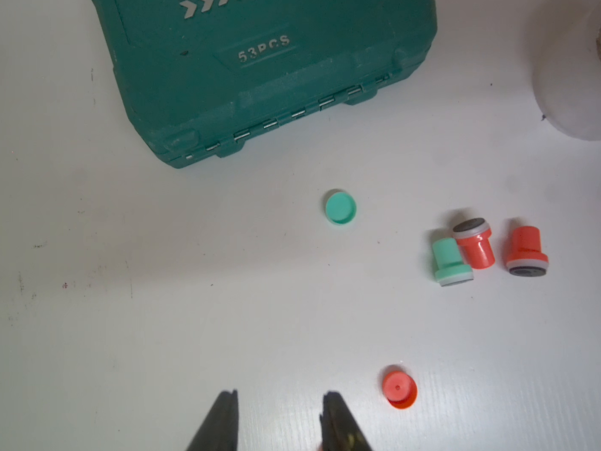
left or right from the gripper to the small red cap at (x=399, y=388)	right
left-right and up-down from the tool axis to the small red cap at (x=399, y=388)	right 0.097 m and down 0.116 m
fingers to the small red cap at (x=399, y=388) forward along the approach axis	0.097 m
